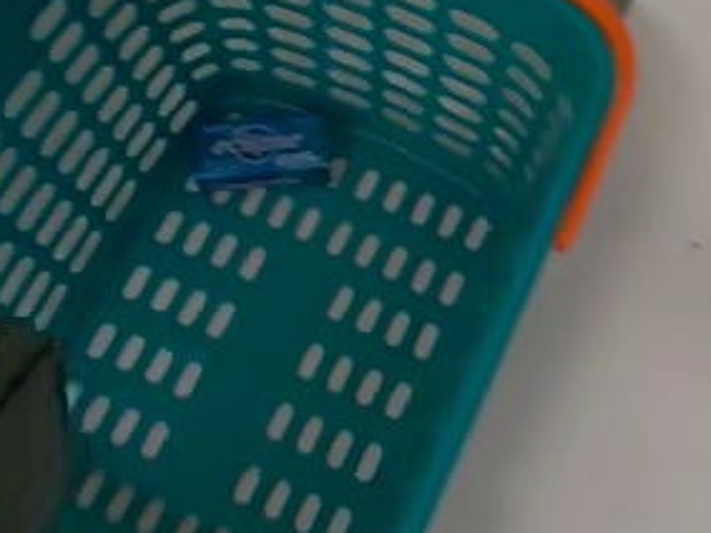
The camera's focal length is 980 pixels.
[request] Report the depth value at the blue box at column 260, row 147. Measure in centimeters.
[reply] 56.6 cm
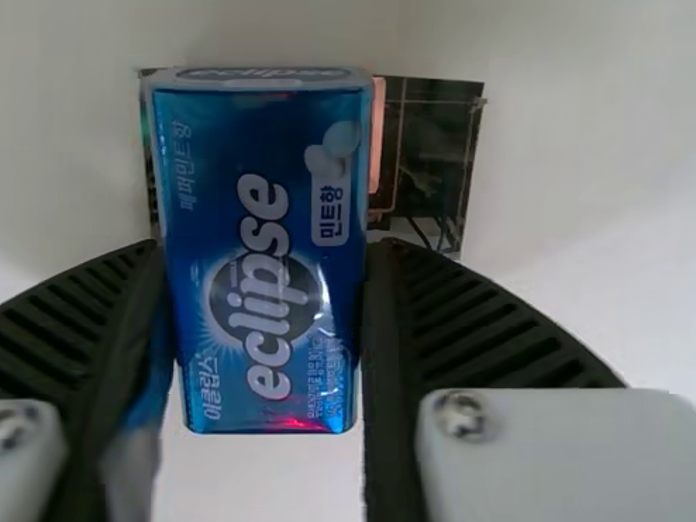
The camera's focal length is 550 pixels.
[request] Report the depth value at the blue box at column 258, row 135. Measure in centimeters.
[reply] 9.4 cm
